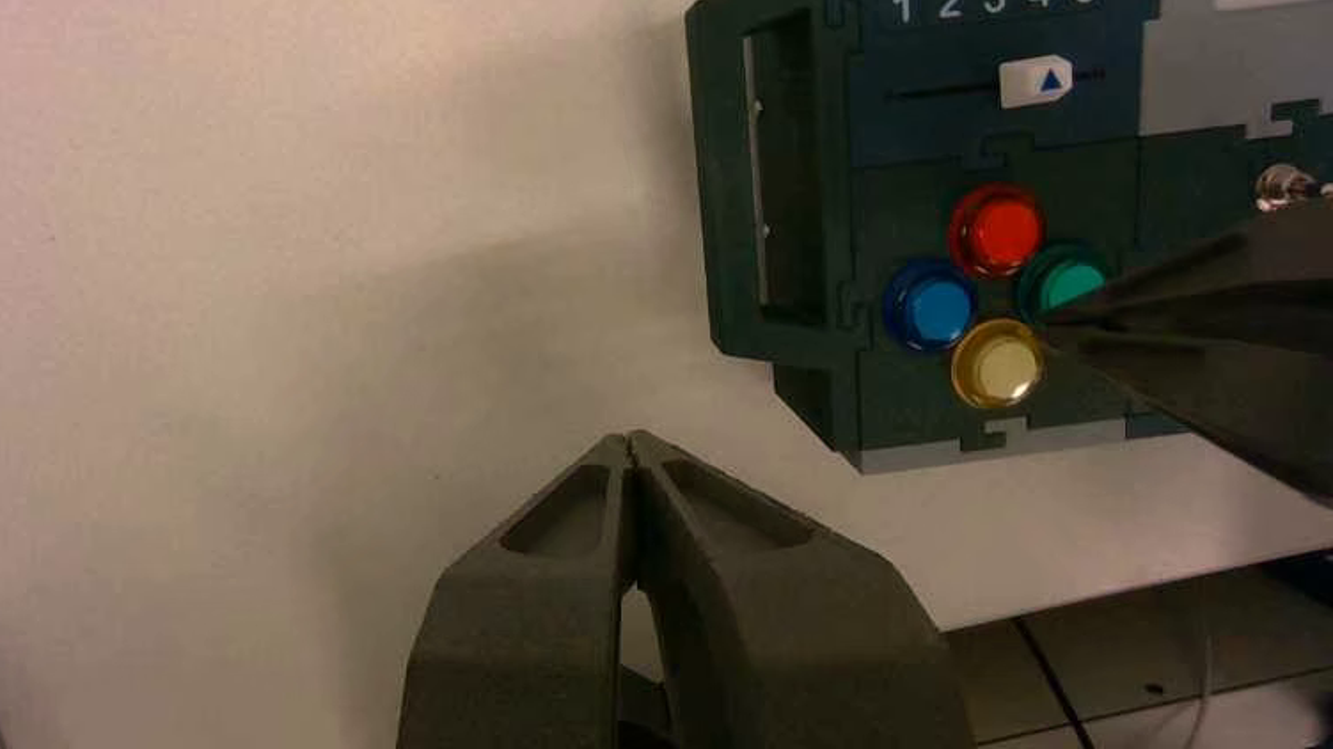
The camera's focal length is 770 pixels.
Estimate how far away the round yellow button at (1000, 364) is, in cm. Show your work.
Actual span ≈ 3.1 cm
Endpoints: (952, 364), (1042, 364)
Apparent span = 1042 - 952 = 90 px
Depth = focal length * actual span / apparent span = 770 * 3.1 / 90 = 26.5 cm
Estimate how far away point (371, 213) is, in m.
0.34
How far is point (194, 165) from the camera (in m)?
0.33
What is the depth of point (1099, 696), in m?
0.40
